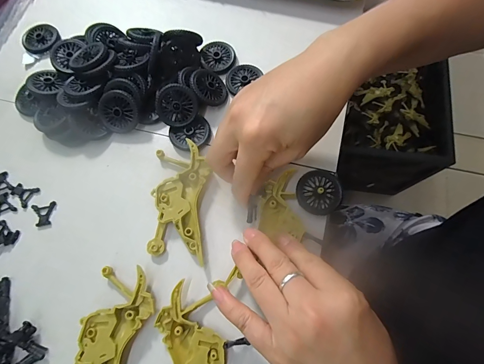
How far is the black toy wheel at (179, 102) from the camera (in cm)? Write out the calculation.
Opposite edges: (155, 105), (198, 105)
Actual span ≈ 4.0 cm
Apparent span = 198 − 155 = 43 px
Focal length ≈ 300 px
Distance = focal length × actual span ÷ apparent span = 300 × 4.0 ÷ 43 = 27.9 cm
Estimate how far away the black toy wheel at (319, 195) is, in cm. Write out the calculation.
Opposite edges: (295, 192), (342, 192)
Actual span ≈ 3.9 cm
Apparent span = 342 − 295 = 47 px
Distance = focal length × actual span ÷ apparent span = 300 × 3.9 ÷ 47 = 24.9 cm
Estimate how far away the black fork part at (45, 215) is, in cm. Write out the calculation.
Opposite edges: (31, 208), (56, 203)
Actual span ≈ 2.2 cm
Apparent span = √((56 − 31)² + (208 − 203)²) = 25 px
Distance = focal length × actual span ÷ apparent span = 300 × 2.2 ÷ 25 = 26.4 cm
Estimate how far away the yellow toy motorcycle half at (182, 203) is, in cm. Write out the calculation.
Opposite edges: (186, 139), (202, 266)
Actual span ≈ 11.0 cm
Apparent span = √((202 − 186)² + (266 − 139)²) = 128 px
Distance = focal length × actual span ÷ apparent span = 300 × 11.0 ÷ 128 = 25.8 cm
